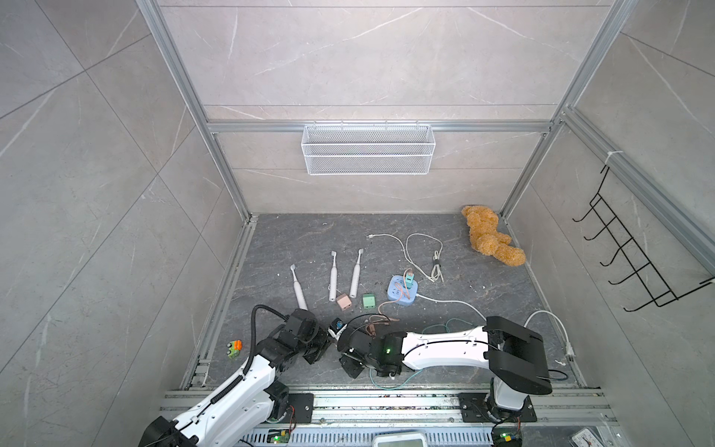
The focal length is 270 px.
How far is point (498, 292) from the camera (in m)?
0.989
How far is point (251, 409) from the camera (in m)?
0.588
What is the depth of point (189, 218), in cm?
87.2
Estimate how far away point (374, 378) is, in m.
0.803
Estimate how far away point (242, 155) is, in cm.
103.8
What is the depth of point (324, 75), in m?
0.817
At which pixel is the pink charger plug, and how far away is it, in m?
(344, 302), 0.938 m
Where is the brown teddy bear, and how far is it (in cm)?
(483, 222), 108.4 cm
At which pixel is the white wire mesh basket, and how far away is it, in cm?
(327, 145), 87.4 cm
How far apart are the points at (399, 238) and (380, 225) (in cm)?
11.2
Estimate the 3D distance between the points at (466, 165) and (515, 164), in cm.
19.5
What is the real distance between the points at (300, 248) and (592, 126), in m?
1.055
